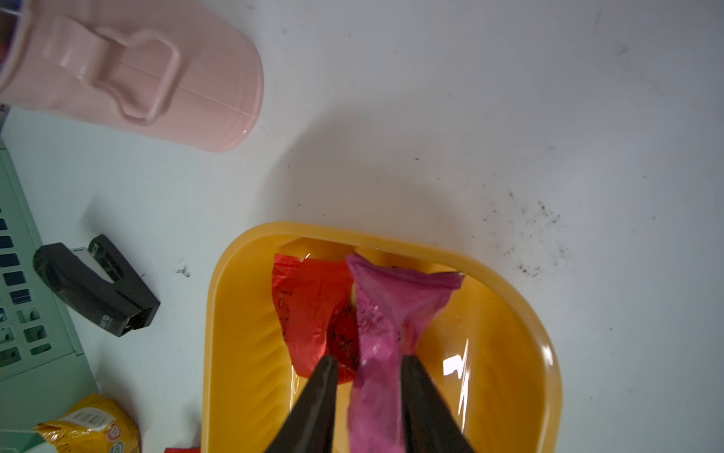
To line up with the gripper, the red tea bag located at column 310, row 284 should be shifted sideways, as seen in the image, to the right.
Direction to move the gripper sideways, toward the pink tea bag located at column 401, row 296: right.
